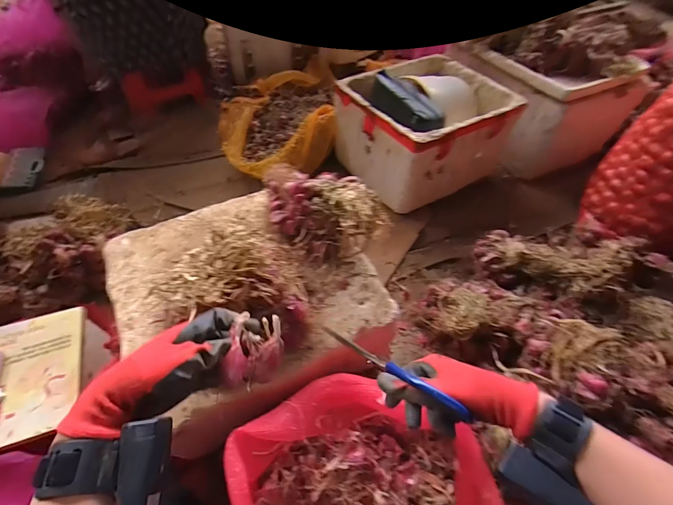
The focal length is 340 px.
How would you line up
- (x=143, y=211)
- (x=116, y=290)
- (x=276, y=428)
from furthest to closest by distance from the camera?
(x=143, y=211), (x=116, y=290), (x=276, y=428)

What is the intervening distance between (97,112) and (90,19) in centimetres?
52.4

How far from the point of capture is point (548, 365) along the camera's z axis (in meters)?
0.739

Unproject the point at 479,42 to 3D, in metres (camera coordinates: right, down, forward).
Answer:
(0.525, -0.769, 1.243)

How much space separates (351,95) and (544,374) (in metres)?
0.926

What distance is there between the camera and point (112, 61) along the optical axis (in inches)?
49.50

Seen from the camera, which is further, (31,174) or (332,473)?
(31,174)

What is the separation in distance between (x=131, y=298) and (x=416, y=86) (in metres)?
0.983

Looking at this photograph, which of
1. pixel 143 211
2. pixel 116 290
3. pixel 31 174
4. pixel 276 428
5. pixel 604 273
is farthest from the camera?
pixel 31 174

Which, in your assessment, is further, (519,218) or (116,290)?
(519,218)

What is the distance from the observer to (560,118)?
1.115 meters

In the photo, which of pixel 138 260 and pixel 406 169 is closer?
pixel 138 260

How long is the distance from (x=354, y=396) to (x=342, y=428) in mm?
49

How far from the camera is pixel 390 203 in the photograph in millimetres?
1111

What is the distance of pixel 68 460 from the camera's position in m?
0.253

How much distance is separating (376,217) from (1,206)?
1277 millimetres

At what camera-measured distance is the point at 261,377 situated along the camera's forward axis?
354 millimetres

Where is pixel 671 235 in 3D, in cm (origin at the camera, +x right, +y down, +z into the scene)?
(106.1, -5.5, 107.2)

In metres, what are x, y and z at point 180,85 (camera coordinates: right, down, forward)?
(-0.639, -0.685, 1.385)

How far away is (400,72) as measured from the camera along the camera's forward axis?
4.176ft

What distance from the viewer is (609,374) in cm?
69.7

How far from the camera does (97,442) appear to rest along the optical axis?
0.873 ft

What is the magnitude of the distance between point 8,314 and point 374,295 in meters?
0.867
